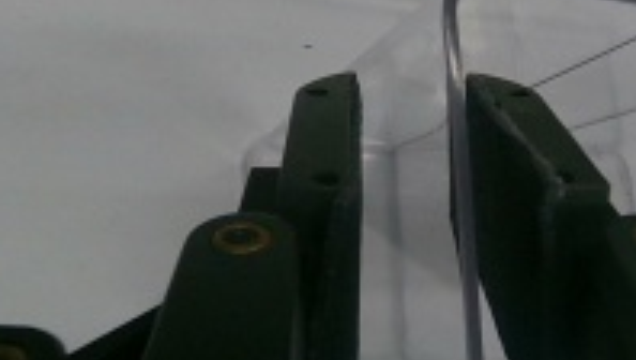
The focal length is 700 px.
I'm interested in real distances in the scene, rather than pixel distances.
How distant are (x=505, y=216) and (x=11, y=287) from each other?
4.47 inches

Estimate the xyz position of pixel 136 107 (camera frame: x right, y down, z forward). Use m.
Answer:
(-0.044, -0.018, 0.172)

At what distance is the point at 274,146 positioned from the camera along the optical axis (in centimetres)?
17.8

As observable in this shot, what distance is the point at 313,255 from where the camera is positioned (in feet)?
0.265

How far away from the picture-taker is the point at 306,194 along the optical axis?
8.2 centimetres

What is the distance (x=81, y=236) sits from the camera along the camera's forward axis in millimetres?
163

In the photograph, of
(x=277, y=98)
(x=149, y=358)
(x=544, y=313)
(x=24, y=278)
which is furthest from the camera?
(x=277, y=98)

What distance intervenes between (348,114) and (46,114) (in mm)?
94

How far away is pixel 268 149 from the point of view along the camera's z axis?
0.177 metres

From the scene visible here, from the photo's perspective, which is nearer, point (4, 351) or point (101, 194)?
point (4, 351)

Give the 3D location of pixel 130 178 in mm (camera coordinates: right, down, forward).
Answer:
(-44, -1, 169)

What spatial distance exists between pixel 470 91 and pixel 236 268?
0.170ft

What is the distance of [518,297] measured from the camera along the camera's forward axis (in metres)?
0.088

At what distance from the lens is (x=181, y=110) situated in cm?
17.5

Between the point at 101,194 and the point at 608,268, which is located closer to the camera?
the point at 608,268

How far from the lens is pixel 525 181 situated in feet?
0.280

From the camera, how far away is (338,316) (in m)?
0.082

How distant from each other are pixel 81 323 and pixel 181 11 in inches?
3.12

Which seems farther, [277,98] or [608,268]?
[277,98]

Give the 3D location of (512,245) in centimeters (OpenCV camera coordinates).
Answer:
(2.5, 0.8, 8.9)

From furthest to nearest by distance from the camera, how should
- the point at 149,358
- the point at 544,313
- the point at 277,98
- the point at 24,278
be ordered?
the point at 277,98
the point at 24,278
the point at 544,313
the point at 149,358

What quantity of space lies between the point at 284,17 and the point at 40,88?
0.211 ft

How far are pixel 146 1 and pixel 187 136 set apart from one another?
0.119 ft
